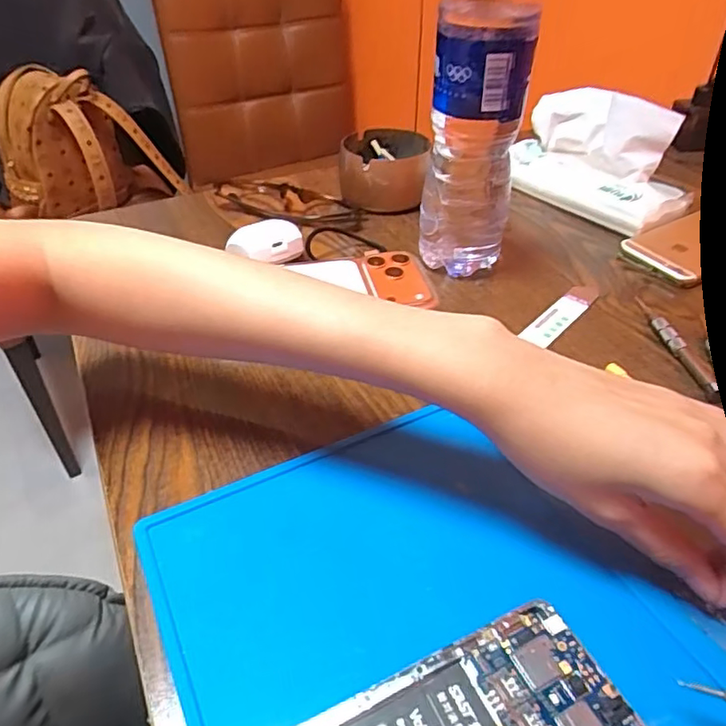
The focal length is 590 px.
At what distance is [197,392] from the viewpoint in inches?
14.35

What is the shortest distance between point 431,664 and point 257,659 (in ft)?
0.231

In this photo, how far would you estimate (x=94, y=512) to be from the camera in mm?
1267

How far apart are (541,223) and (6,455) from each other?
1.328m

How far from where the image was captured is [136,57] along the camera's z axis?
124.1cm

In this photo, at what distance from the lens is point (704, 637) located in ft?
0.806

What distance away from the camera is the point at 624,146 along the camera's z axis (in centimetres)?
51.8

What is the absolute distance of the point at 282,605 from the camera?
256 mm

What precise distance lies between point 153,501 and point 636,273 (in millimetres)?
392

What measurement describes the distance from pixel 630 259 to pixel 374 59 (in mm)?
1150

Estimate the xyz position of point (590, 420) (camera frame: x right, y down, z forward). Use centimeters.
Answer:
(9.1, 2.3, 23.5)

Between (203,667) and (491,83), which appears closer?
(203,667)

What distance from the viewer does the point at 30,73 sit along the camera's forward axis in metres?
1.028

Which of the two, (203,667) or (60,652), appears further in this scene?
(60,652)

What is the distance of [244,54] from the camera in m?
1.279

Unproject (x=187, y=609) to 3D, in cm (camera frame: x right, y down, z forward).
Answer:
(-7.5, 10.6, 25.3)

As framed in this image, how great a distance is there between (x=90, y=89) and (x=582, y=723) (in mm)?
1183

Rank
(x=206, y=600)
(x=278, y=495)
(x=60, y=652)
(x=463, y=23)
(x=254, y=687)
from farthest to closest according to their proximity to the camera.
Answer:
(x=60, y=652) > (x=463, y=23) > (x=278, y=495) > (x=206, y=600) > (x=254, y=687)

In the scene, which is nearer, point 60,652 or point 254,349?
point 254,349

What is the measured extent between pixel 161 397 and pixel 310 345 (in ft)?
0.487

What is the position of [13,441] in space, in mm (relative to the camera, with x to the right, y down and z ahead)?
(-826, 186, 1391)

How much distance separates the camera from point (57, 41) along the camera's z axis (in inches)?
46.86

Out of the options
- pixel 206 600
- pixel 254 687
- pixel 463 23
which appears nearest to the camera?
pixel 254 687
